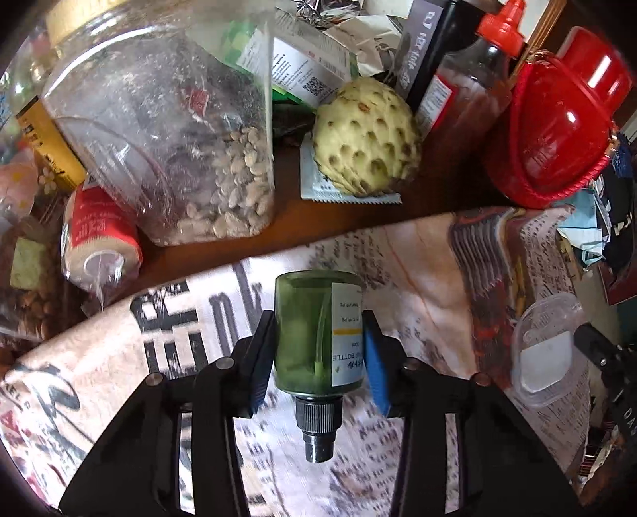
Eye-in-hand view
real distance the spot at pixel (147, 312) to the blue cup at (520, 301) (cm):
Blue cup not found.
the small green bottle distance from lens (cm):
8.5
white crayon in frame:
0.
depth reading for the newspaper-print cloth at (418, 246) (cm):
14.3
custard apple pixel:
(366, 134)
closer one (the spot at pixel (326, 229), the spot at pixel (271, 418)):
spot at pixel (271, 418)
